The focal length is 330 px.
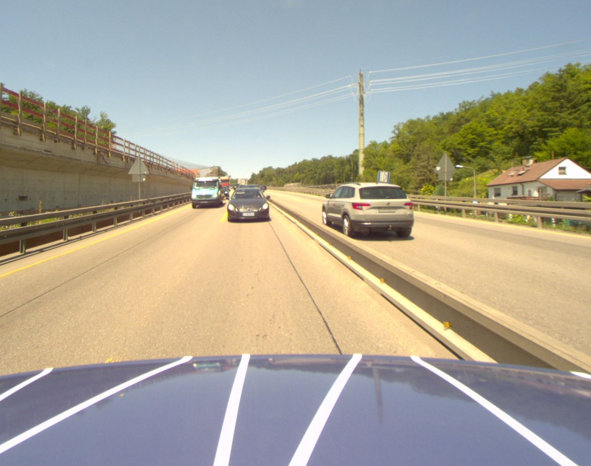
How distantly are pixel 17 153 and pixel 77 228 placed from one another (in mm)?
5223

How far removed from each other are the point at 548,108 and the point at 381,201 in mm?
74216

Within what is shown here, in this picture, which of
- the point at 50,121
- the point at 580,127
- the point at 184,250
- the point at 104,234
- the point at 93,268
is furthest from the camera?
the point at 580,127

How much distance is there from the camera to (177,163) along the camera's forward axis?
143 feet

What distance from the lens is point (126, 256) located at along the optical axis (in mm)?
7799

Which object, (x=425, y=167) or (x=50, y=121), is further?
(x=425, y=167)

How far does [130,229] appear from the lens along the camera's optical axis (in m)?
12.8

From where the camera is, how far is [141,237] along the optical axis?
1078cm

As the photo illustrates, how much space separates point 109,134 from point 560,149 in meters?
63.6

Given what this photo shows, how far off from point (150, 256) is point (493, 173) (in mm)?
91629

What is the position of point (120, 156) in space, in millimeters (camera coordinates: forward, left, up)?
(21619, 12763, 5475)

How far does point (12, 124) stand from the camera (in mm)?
10709

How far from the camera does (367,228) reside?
27.0ft

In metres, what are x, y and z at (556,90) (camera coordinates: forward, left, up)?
(63.72, -45.36, 25.78)

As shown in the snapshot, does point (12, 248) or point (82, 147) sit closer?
point (12, 248)

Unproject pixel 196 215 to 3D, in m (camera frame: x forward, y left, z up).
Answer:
(17.96, 5.74, 0.98)

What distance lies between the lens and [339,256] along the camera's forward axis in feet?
23.2

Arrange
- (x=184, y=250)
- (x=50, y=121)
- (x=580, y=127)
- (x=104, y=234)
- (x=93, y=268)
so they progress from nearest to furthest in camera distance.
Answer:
1. (x=93, y=268)
2. (x=184, y=250)
3. (x=104, y=234)
4. (x=50, y=121)
5. (x=580, y=127)

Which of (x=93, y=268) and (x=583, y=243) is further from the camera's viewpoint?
(x=583, y=243)

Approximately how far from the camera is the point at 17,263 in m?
7.13

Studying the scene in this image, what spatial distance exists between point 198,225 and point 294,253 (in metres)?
6.83

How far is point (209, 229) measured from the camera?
41.5 feet

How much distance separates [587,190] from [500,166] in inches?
1620
